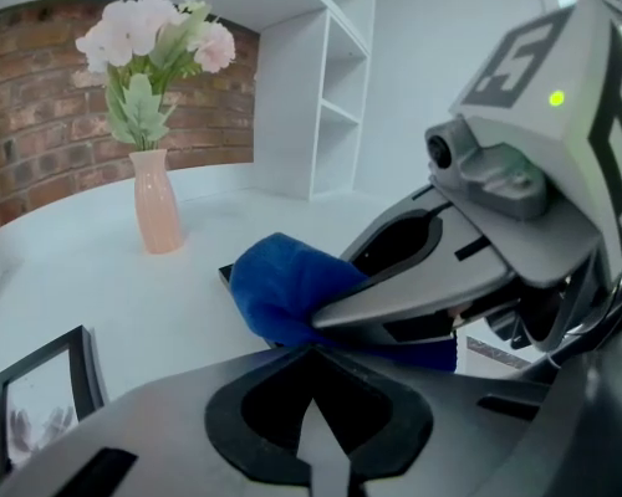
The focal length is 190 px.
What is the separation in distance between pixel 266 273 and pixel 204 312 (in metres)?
0.09

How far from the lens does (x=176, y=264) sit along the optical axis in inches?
7.80

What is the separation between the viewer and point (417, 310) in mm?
63

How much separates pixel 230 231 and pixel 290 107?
14.42 inches

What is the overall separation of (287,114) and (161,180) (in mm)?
380

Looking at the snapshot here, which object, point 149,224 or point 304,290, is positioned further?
point 149,224

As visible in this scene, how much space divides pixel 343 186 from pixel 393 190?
0.21 m

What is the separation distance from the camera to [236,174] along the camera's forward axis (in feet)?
1.73

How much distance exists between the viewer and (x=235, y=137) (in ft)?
1.81

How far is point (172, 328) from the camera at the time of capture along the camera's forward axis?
0.406 ft

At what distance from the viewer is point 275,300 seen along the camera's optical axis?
4.05 inches

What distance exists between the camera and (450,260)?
6.1 centimetres

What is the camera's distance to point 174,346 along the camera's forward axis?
11.1 cm

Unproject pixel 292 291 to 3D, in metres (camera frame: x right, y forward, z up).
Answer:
(-0.010, 0.105, -0.025)

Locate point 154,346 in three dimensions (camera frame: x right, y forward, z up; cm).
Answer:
(-11.9, 10.7, -7.4)

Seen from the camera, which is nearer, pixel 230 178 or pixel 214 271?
pixel 214 271

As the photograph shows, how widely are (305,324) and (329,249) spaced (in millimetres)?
171

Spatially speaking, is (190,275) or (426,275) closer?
(426,275)

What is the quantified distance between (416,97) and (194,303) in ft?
3.04

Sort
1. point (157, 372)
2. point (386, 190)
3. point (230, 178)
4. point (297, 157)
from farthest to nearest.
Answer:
point (386, 190) > point (230, 178) > point (297, 157) > point (157, 372)

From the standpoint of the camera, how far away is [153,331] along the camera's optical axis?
0.12 metres

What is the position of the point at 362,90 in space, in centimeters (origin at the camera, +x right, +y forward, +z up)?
(17.6, 51.5, 53.6)

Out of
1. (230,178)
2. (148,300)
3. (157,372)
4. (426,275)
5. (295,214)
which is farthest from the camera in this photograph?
(230,178)
